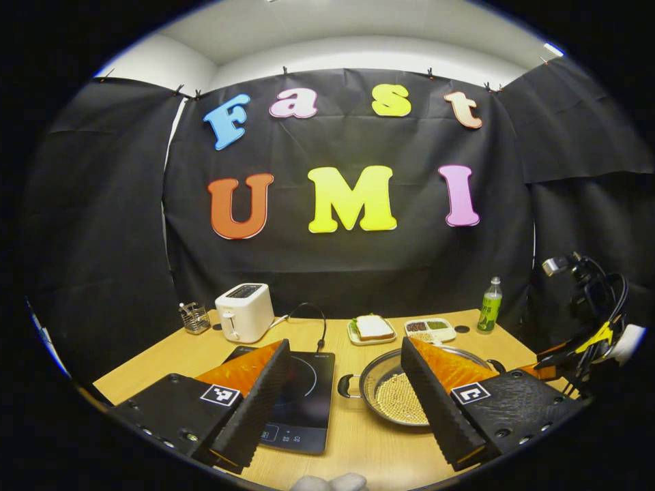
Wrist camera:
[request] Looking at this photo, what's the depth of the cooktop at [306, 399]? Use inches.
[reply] Around 12.5 in
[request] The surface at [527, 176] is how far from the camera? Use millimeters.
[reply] Around 669 mm
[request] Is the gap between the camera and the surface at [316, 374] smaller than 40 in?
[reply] Yes
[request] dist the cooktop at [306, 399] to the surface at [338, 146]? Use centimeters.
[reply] Around 96.3 cm
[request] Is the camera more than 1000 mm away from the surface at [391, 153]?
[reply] No
